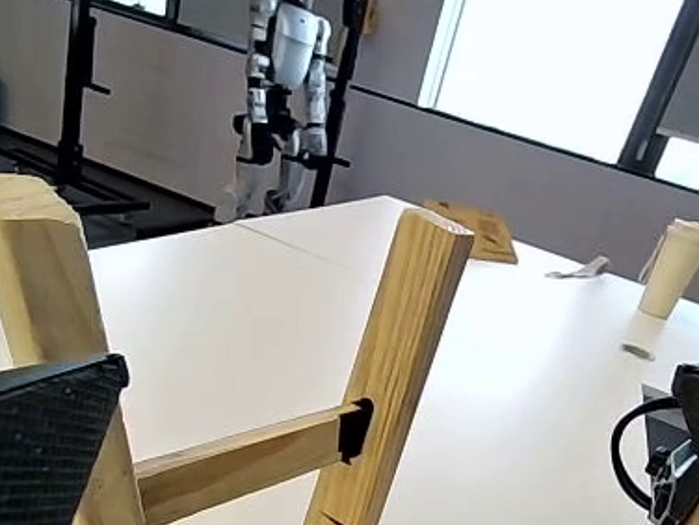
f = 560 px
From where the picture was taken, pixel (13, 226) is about 12.2 cm away.
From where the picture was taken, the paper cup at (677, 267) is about 97.4 cm away.
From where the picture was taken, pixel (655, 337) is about 90.6 cm away.
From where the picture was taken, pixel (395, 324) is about 21.6 cm away.
